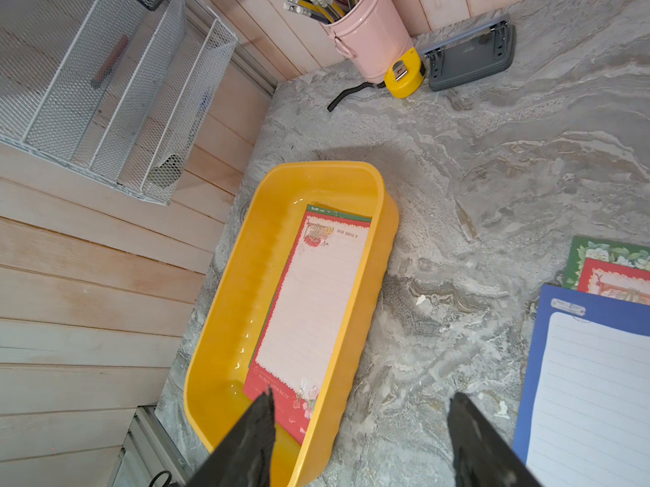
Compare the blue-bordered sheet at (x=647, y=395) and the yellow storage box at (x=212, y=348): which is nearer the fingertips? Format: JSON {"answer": "blue-bordered sheet"}
